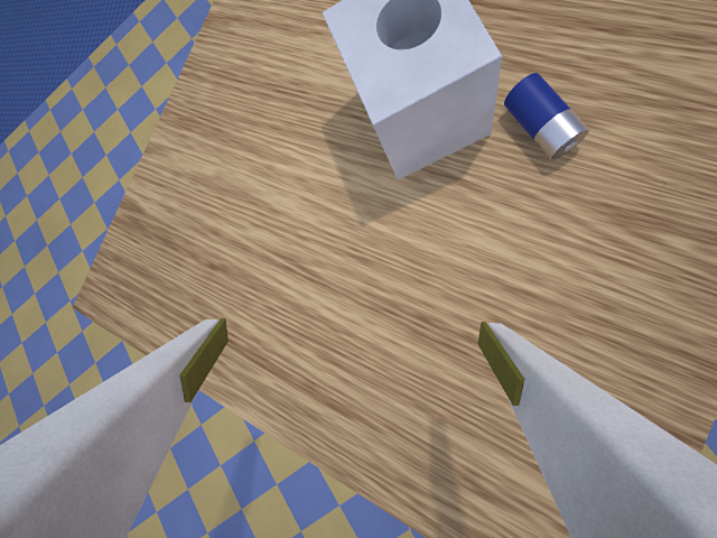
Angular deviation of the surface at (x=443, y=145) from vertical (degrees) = 0
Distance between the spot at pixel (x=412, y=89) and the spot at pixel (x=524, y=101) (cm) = 9
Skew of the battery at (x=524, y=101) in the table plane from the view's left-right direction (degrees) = 59
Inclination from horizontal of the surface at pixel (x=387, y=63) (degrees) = 0
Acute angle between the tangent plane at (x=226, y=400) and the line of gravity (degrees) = 89
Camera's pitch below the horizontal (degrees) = 72
